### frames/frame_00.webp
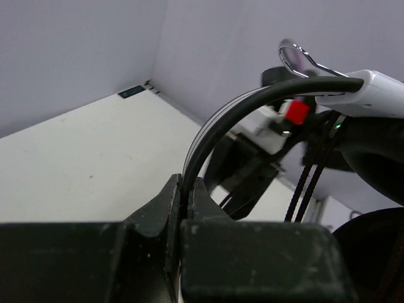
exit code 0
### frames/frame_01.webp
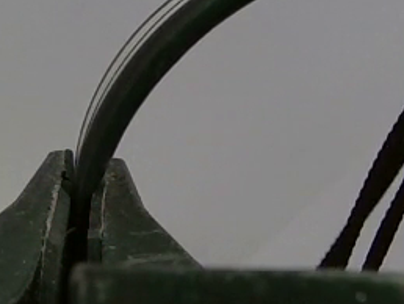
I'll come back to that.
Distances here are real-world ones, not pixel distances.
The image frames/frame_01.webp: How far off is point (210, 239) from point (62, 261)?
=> 86.2 cm
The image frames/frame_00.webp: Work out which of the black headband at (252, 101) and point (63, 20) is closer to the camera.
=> The black headband at (252, 101)
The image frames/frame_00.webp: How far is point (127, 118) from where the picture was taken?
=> 76.1 cm
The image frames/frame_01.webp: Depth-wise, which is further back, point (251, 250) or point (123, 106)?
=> Point (251, 250)
